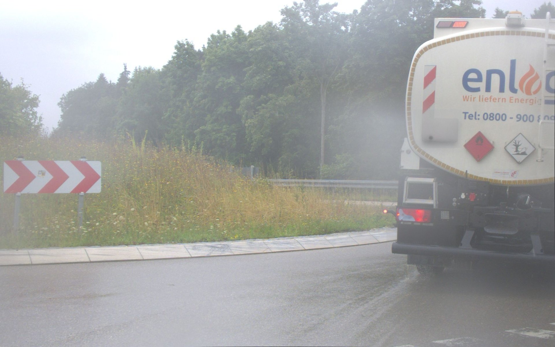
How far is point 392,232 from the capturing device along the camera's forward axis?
10871 millimetres

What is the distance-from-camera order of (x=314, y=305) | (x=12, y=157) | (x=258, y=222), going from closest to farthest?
1. (x=314, y=305)
2. (x=12, y=157)
3. (x=258, y=222)

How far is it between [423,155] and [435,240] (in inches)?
37.7

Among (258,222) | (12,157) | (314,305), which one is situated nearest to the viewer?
(314,305)

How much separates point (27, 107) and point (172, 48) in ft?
7.99

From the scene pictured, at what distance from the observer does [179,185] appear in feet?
51.5

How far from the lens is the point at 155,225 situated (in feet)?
51.1

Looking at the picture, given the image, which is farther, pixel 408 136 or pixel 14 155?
pixel 14 155

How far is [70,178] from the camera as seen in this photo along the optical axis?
50.5ft

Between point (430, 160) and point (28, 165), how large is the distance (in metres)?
6.86

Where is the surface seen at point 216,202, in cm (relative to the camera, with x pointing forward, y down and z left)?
(1560, 51, 93)

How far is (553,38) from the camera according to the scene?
34.9 feet

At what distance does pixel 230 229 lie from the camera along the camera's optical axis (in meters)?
15.7

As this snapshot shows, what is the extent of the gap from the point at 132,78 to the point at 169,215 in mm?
2220

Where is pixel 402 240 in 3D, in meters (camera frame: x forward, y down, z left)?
(10.97, 0.78, -1.40)

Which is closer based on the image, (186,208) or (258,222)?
(186,208)

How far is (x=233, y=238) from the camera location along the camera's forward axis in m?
15.8

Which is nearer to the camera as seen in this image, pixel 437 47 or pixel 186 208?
pixel 437 47

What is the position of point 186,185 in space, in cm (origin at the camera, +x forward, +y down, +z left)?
(1573, 24, 141)

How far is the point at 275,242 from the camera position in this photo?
50.4 feet

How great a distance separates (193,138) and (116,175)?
1.33m

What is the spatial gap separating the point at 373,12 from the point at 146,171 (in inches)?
230

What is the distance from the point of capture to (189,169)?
15.6 meters
